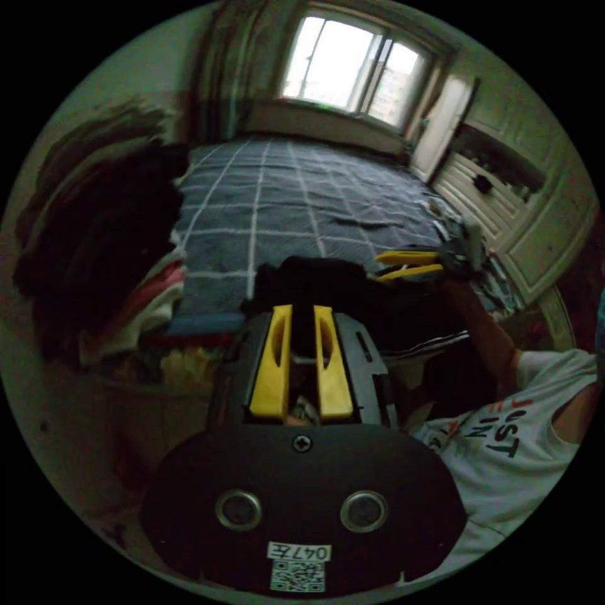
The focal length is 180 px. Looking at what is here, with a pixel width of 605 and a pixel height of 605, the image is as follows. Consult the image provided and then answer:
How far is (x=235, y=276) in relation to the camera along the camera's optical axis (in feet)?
1.501

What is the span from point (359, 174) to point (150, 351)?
177.6 cm

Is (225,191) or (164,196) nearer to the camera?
(164,196)

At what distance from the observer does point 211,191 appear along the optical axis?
694 mm

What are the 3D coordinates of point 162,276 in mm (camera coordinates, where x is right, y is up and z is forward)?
(-347, 76, 351)

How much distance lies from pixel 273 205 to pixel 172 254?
0.488m

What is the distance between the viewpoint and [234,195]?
697mm

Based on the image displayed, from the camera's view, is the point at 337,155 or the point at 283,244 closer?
the point at 283,244

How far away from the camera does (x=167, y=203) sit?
0.921ft

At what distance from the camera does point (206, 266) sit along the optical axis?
0.457m

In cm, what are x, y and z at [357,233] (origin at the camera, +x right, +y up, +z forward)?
(22.7, 31.6, 70.6)

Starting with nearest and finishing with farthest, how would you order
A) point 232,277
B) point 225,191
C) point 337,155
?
point 232,277
point 225,191
point 337,155

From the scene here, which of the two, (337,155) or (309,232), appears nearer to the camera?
(309,232)

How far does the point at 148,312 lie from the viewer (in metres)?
0.317

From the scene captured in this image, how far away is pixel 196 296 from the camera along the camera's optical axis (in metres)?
0.403

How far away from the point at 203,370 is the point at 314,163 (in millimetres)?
1560

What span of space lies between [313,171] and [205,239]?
97.1 cm

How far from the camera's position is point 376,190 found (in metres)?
1.138

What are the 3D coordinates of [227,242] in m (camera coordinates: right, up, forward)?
(-0.249, 0.207, 0.521)

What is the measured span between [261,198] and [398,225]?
76.0 centimetres

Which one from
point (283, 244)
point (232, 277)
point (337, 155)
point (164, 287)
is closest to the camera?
point (164, 287)

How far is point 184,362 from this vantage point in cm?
33.4

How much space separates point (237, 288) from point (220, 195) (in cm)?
58.1
